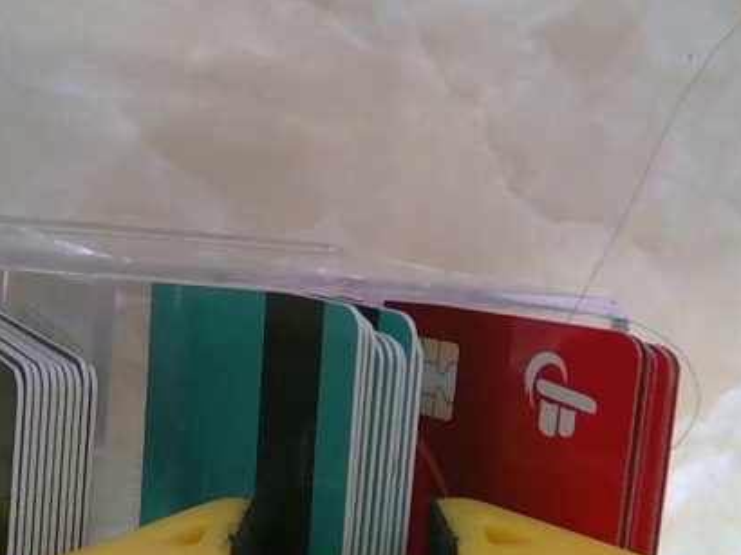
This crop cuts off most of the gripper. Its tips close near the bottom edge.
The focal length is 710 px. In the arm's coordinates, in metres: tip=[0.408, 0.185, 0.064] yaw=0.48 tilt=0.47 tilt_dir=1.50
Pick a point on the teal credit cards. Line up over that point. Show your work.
Teal credit cards: at (208, 402)
Spot straight below the gripper: (348, 533)
Offset right in the picture: about -0.016 m
Offset up in the picture: about 0.014 m
Picture right, in the arm's axes = (cos(yaw), sin(yaw)) = (cos(0.48), sin(0.48)) = (0.887, 0.462)
Picture up, in the arm's axes = (-sin(yaw), cos(yaw)) = (-0.462, 0.887)
Move = offset right * picture right + offset up * picture up = -0.016 * (0.887, 0.462) + 0.014 * (-0.462, 0.887) = (-0.021, 0.005) m
Goal = tip + move = (0.408, 0.185) + (-0.021, 0.005) = (0.387, 0.190) m
Length of the move = sqrt((-0.021)^2 + 0.005^2) = 0.022 m
Lined up to begin with (within 0.02 m)? 0.022 >= 0.02, so no
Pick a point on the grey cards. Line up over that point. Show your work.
Grey cards: at (18, 402)
Spot straight below the gripper: (348, 533)
Offset right in the picture: about -0.039 m
Offset up in the picture: about 0.019 m
Picture right, in the arm's axes = (cos(yaw), sin(yaw)) = (cos(0.48), sin(0.48)) = (0.887, 0.462)
Picture up, in the arm's axes = (-sin(yaw), cos(yaw)) = (-0.462, 0.887)
Move = offset right * picture right + offset up * picture up = -0.039 * (0.887, 0.462) + 0.019 * (-0.462, 0.887) = (-0.043, -0.001) m
Goal = tip + move = (0.408, 0.185) + (-0.043, -0.001) = (0.365, 0.184) m
Length of the move = sqrt((-0.043)^2 + (-0.001)^2) = 0.043 m
Lined up to begin with (within 0.02 m)? 0.043 >= 0.02, so no
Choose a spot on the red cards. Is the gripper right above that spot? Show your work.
Red cards: at (543, 402)
Spot straight below the gripper: (348, 533)
Offset right in the picture: about 0.025 m
Offset up in the picture: about 0.016 m
Picture right, in the arm's axes = (cos(yaw), sin(yaw)) = (cos(0.48), sin(0.48)) = (0.887, 0.462)
Picture up, in the arm's axes = (-sin(yaw), cos(yaw)) = (-0.462, 0.887)
Move = offset right * picture right + offset up * picture up = 0.025 * (0.887, 0.462) + 0.016 * (-0.462, 0.887) = (0.015, 0.026) m
Goal = tip + move = (0.408, 0.185) + (0.015, 0.026) = (0.423, 0.211) m
Length of the move = sqrt(0.015^2 + 0.026^2) = 0.030 m
Lined up (within 0.02 m)? 0.030 >= 0.02, so no
